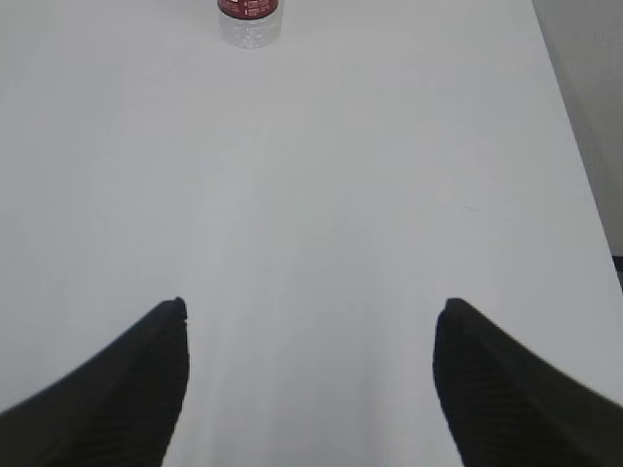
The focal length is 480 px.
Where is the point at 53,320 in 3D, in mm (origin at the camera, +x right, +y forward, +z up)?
(-175, 324, -70)

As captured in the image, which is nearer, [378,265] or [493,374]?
[493,374]

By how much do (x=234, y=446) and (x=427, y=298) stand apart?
0.163 metres

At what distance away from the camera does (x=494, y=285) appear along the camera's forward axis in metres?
0.354

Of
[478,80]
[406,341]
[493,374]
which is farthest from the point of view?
[478,80]

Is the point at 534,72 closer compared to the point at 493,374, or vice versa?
the point at 493,374

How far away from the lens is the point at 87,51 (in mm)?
480

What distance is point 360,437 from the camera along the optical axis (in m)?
0.291

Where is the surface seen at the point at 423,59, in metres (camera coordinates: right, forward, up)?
(0.112, 0.489, 0.159)

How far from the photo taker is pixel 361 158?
416mm

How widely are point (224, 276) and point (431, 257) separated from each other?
0.514 feet

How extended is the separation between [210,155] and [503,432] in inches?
14.25

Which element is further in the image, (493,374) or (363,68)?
(363,68)

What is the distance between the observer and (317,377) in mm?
311

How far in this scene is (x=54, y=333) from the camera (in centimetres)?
31.9

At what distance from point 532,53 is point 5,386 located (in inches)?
21.27

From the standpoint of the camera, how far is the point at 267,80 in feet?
1.535

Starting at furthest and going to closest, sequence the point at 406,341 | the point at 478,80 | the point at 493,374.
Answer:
the point at 478,80 → the point at 406,341 → the point at 493,374

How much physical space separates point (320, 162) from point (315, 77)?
0.359 ft

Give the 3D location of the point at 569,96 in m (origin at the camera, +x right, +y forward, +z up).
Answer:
(0.374, 0.704, 0.174)

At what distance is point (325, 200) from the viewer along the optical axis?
389 mm

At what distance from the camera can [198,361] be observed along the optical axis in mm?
312

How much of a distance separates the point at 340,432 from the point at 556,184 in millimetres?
273
